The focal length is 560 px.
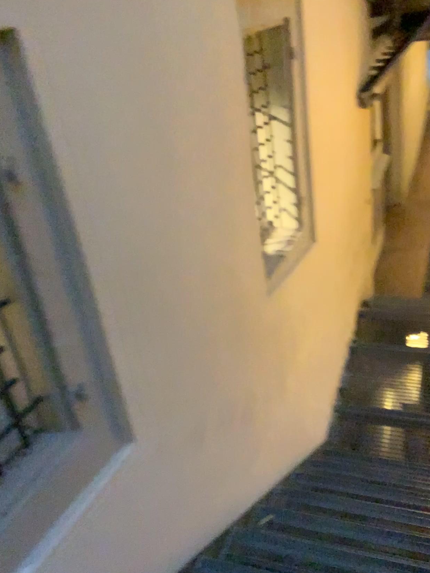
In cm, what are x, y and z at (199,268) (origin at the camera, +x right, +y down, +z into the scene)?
(-6, -7, 232)

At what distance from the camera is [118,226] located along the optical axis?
177 cm

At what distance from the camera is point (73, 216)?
5.26 ft

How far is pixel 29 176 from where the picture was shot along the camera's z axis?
143cm

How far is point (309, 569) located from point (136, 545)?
74 cm

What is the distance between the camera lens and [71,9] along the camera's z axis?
1.49 meters

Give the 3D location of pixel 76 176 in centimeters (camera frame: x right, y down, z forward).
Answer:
(-39, -31, 158)

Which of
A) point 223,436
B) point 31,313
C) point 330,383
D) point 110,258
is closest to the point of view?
point 31,313

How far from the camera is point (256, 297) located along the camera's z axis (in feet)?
9.77

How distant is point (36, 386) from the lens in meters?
1.71

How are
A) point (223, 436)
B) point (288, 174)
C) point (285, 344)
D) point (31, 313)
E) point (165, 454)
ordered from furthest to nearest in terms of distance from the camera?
point (288, 174) → point (285, 344) → point (223, 436) → point (165, 454) → point (31, 313)

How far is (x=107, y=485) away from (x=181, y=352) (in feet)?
1.99

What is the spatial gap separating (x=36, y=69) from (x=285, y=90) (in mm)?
2493

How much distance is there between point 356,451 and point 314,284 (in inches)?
47.7

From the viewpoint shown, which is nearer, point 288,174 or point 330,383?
point 288,174

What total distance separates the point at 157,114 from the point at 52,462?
1169 millimetres

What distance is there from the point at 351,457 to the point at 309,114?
2328 mm

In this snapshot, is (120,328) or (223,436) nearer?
(120,328)

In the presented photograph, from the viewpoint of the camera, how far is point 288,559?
7.66 ft

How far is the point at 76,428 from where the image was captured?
175cm

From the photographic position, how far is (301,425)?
153 inches

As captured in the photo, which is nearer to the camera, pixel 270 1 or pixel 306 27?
pixel 270 1

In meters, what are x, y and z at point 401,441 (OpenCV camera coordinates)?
(1.35, 1.12, 4.06)
